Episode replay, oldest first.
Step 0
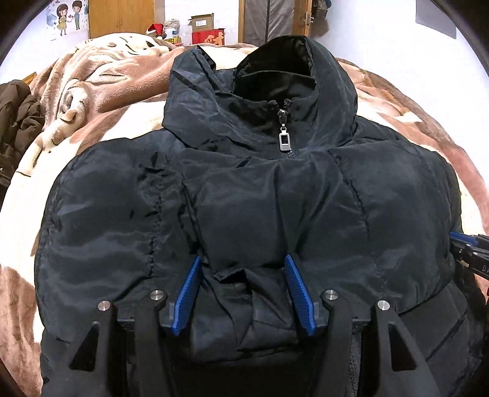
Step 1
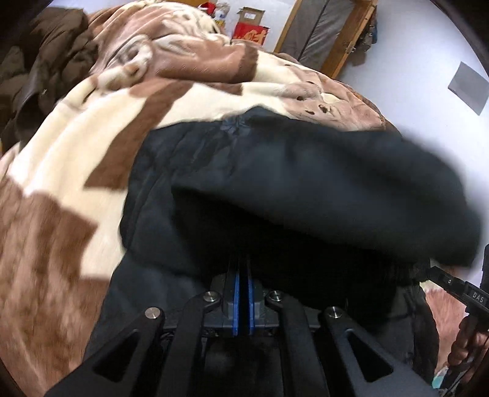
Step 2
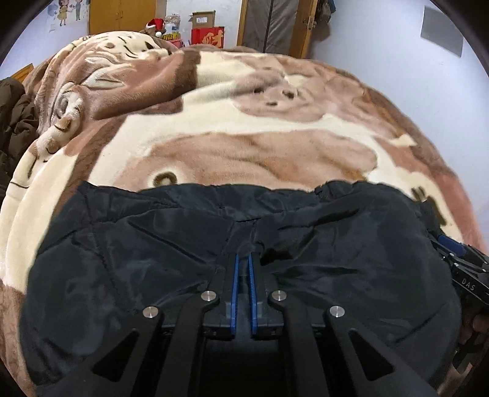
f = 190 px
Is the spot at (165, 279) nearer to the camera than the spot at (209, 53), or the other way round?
spot at (165, 279)
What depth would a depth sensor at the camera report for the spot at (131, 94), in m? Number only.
0.306
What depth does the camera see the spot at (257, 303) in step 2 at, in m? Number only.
0.073
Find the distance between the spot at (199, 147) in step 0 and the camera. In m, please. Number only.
0.161
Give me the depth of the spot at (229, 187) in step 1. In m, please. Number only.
0.103
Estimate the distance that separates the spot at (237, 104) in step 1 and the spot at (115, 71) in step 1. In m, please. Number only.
0.301
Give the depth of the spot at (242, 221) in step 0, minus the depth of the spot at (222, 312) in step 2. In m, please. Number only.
0.038
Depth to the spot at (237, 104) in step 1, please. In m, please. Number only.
0.352
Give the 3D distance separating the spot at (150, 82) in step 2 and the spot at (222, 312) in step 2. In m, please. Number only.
0.466
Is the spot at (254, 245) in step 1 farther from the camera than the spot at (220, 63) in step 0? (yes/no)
No
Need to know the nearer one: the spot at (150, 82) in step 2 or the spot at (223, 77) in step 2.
spot at (150, 82) in step 2
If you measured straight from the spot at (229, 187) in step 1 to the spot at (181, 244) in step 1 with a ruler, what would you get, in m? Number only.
0.063
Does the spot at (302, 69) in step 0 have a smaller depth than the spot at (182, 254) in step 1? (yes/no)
No
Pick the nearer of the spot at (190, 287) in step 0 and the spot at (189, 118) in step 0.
spot at (190, 287) in step 0
